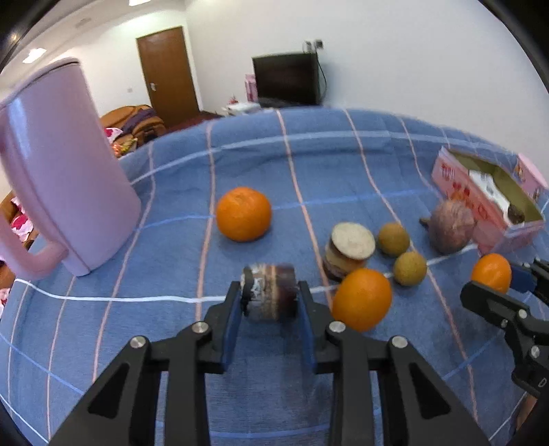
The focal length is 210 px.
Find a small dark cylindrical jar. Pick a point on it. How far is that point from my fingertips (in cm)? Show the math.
Where the fingertips would meet: pixel (267, 289), depth ≈ 13.1 cm
Small dark cylindrical jar: pixel (271, 292), depth ≈ 10.5 cm
Forward = object depth - fingertip depth = 10.5 - 13.1 = -2.6 cm
Right of the fingertips ≈ 0.2 cm
Down from the fingertips ≈ -0.5 cm
Straight-line distance = √(forward² + right² + down²) = √((-2.6)² + 0.2² + (-0.5)²) = 2.7 cm
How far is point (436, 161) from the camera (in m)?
0.200
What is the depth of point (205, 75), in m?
2.637
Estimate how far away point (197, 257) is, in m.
0.165
